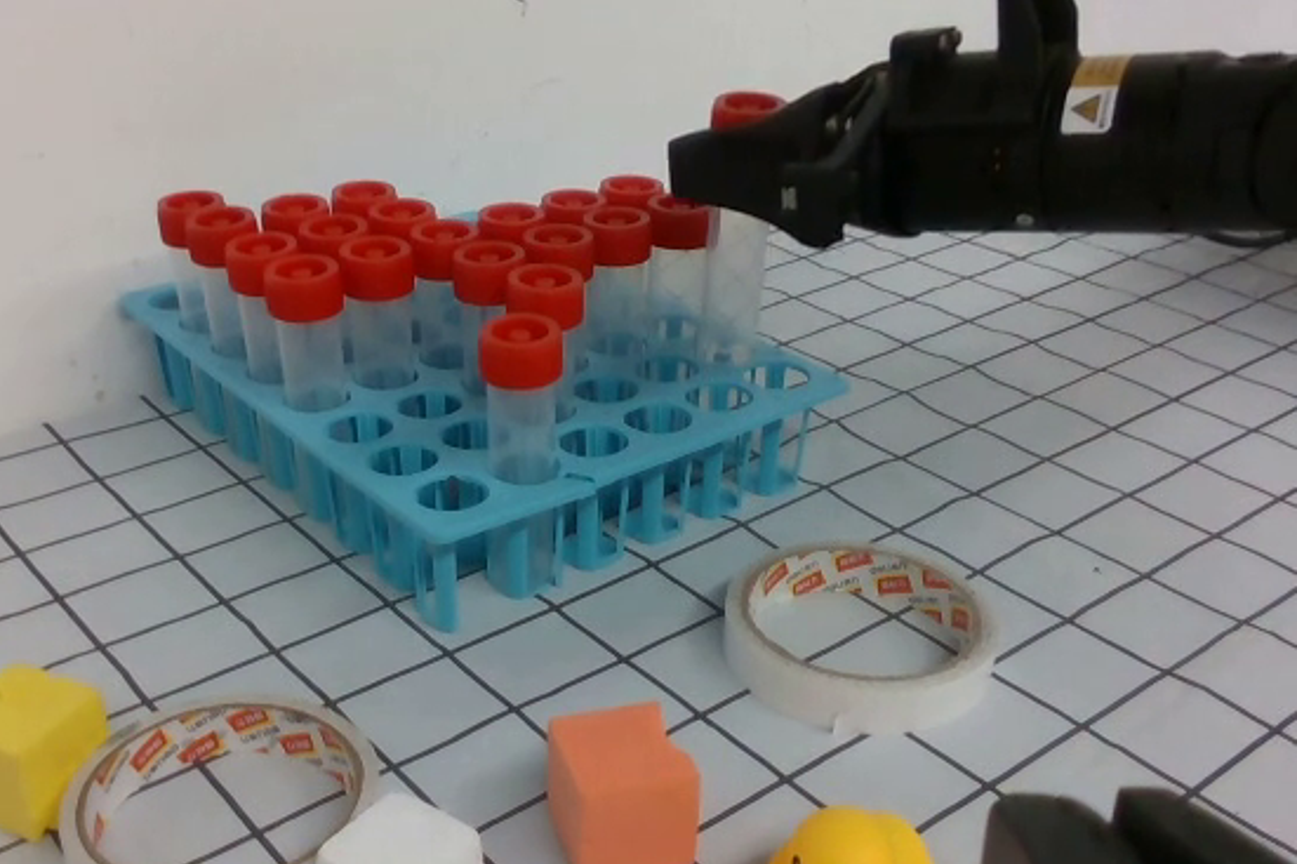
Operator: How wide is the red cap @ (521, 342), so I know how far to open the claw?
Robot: around 29 millimetres
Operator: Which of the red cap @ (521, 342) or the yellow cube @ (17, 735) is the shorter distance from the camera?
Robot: the yellow cube
